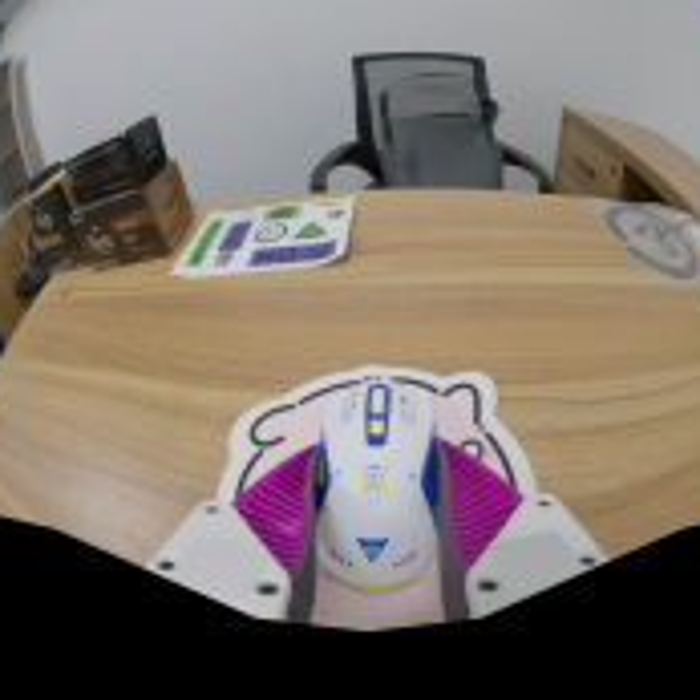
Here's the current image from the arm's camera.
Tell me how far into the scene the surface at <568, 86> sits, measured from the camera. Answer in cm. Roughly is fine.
95 centimeters.
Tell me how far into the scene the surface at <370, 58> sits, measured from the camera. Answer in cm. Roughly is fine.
82 centimeters.
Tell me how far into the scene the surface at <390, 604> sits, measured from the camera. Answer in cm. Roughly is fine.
14 centimeters.
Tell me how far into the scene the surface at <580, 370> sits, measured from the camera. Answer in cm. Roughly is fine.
23 centimeters.
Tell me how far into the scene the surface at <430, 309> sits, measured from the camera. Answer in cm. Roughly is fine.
29 centimeters.
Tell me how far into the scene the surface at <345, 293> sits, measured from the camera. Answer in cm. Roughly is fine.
31 centimeters.
